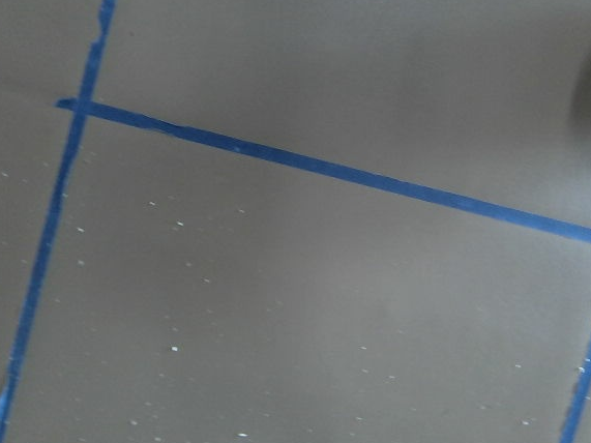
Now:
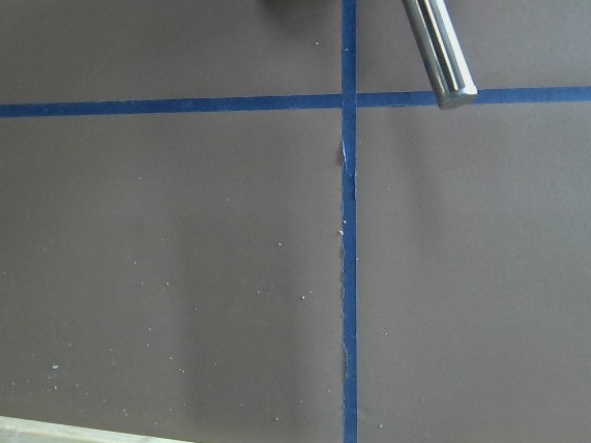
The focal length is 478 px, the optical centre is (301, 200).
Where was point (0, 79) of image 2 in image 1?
[269, 116]
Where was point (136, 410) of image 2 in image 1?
out of view
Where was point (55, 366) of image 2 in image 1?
[242, 434]
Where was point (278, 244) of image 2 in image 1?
[517, 366]
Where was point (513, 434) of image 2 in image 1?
out of view
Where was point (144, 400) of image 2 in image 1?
out of view
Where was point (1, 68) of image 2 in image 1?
[274, 105]
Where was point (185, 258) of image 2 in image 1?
[418, 356]
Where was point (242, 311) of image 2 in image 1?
[461, 421]
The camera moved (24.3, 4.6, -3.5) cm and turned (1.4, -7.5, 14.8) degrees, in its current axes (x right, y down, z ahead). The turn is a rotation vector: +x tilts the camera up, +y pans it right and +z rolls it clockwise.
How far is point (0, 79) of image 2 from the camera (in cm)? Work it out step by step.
Same point in image 1: (269, 116)
Lens distortion: small
Without the rotation = (269, 116) rotated by (-1.4, 7.5, -14.8) degrees = (312, 131)
Shift in x = 312 − 0 = 312 px
Pixels from centre = 312 − 301 = 11 px
Depth = (focal length × move right − pixels from centre × move ahead) / shift = (478 × 24.3 − 11 × (-3.5)) / 312 = (11615.4 − (-38.5)) / 312 = 11653.9 / 312 = 37.4 cm
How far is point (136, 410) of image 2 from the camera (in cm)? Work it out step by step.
Same point in image 1: out of view, so can't triangulate
Depth by eye ≈ 37.2 cm
